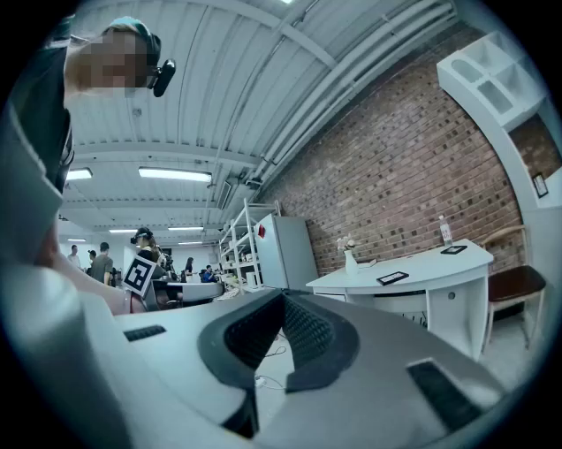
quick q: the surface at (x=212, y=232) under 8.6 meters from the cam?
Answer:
yes
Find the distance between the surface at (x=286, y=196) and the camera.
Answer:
approximately 2.280 meters
